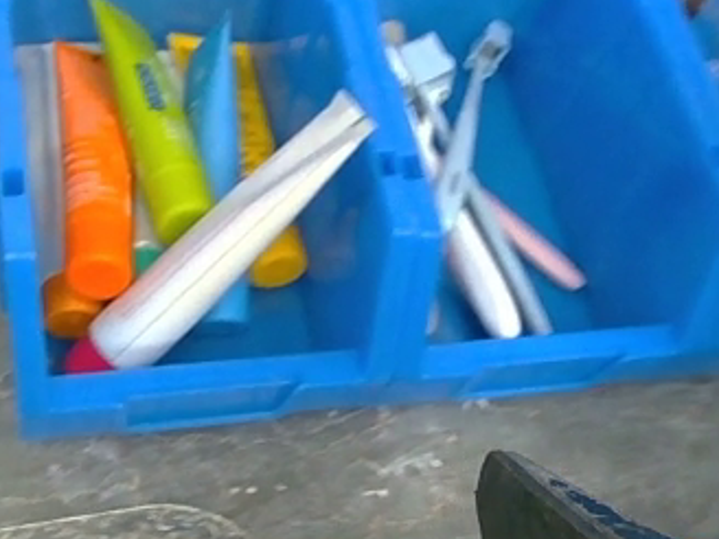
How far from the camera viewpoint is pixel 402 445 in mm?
443

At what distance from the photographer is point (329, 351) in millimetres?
391

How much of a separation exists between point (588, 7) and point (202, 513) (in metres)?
0.313

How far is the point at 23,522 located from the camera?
1.218 feet

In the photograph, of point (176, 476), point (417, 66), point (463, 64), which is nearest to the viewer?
point (176, 476)

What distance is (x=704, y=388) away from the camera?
1.683ft

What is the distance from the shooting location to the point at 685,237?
0.445 meters

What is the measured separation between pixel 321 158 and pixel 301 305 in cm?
10.8

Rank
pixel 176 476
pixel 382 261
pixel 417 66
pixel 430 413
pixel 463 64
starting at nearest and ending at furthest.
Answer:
pixel 382 261 → pixel 176 476 → pixel 430 413 → pixel 417 66 → pixel 463 64

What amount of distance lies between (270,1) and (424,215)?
0.173m

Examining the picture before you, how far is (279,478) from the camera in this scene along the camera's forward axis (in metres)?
0.417

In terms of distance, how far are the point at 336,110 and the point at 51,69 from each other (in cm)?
15.3

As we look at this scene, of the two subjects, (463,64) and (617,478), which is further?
(463,64)

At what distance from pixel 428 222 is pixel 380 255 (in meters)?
0.022

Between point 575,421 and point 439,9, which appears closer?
point 575,421

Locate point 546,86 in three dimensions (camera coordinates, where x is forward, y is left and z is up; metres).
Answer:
(0.538, -0.097, 0.096)

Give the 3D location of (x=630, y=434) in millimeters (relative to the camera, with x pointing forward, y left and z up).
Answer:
(485, -131, -83)

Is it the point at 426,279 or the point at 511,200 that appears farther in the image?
the point at 511,200

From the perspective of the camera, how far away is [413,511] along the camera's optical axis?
0.428 meters

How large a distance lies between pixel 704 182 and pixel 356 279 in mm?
156

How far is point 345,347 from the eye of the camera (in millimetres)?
409

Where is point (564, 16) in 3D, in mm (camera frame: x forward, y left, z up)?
(523, -102, 129)

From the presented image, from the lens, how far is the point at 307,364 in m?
0.384
